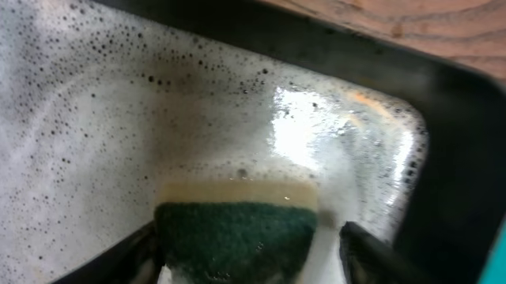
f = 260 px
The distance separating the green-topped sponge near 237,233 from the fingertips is 1 centimetre.
